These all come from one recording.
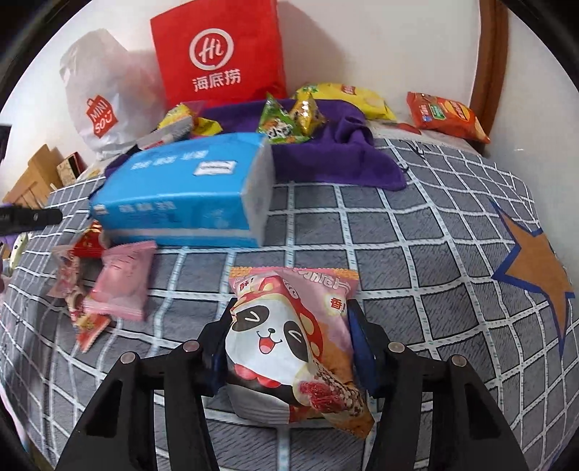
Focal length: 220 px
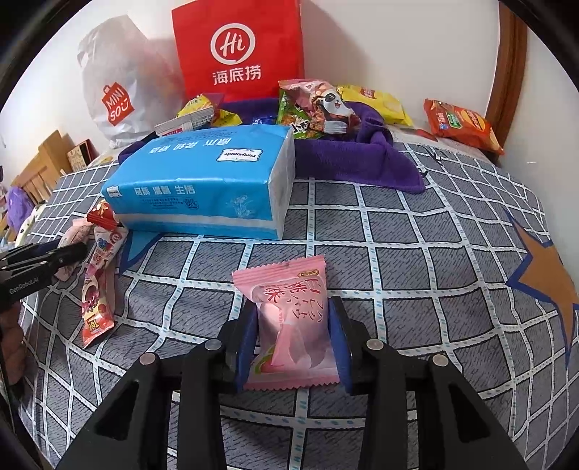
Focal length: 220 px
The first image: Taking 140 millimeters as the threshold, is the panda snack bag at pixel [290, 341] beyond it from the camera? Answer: No.
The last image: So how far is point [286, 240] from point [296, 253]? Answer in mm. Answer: 16 millimeters.
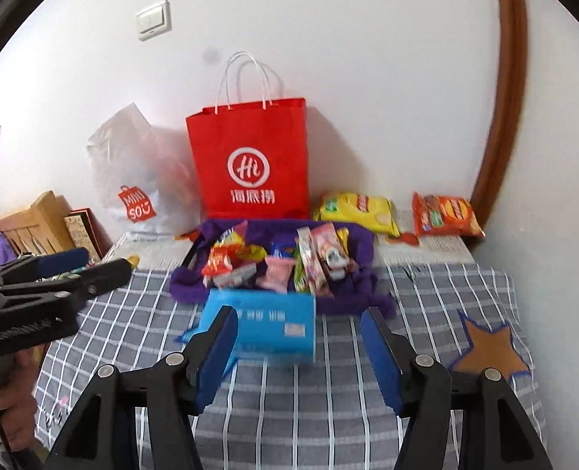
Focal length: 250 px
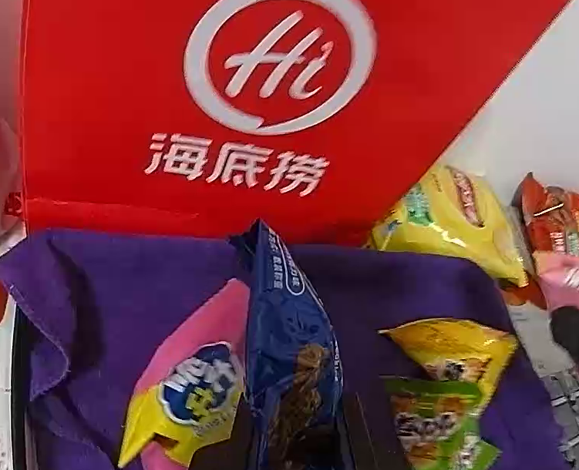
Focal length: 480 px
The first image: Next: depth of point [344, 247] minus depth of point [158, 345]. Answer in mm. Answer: 45 millimeters.
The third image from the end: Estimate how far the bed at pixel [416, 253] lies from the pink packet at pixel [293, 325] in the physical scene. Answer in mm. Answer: 104 millimeters.
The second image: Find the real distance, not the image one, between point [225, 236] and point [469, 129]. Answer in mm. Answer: 484 millimeters.
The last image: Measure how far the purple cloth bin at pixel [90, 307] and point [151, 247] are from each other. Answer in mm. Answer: 49 millimeters.
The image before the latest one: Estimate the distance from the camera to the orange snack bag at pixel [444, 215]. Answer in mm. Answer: 513 millimeters.
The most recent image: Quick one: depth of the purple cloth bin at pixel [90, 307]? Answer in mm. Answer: 246 millimeters.
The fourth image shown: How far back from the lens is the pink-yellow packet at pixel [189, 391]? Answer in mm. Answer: 181 millimeters.
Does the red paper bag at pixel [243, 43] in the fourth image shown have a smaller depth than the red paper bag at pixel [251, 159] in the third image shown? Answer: Yes.
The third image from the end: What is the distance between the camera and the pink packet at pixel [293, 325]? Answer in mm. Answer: 99 millimeters.
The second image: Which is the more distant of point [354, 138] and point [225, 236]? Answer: Point [354, 138].
